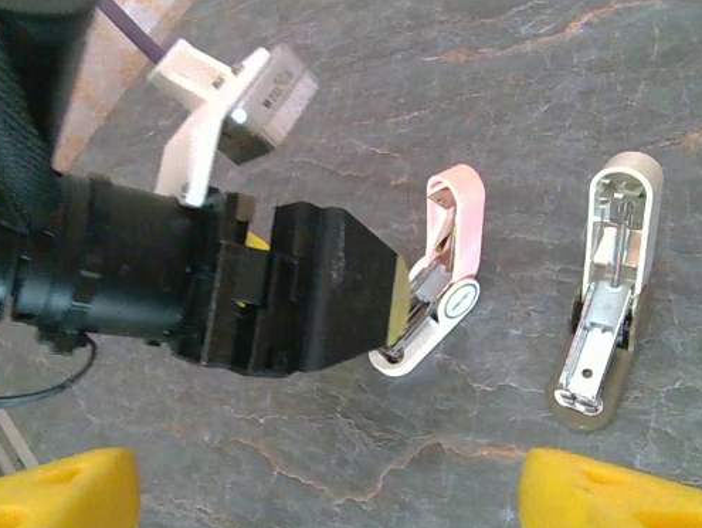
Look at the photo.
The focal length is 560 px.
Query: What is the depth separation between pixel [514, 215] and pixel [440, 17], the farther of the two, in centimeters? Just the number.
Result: 10.3
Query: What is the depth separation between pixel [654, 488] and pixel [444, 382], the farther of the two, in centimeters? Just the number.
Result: 19.8
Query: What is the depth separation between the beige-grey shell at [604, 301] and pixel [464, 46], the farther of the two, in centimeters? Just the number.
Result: 14.5
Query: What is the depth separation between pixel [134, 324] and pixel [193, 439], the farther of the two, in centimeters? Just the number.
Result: 13.7
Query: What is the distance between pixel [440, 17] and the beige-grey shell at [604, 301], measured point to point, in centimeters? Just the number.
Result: 26.1
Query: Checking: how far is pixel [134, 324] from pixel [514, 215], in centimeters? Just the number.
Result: 20.2
